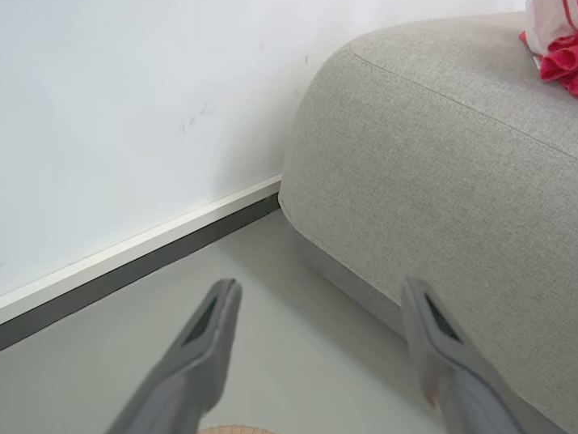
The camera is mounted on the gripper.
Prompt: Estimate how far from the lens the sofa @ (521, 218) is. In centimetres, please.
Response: 32.4 centimetres.

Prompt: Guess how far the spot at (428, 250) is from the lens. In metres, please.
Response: 0.389 metres.

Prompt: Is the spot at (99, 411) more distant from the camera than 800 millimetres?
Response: No.

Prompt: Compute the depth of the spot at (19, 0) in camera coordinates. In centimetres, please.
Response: 31.9 centimetres.

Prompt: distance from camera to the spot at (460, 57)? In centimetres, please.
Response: 39.3 centimetres.

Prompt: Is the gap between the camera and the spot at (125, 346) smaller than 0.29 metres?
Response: No.

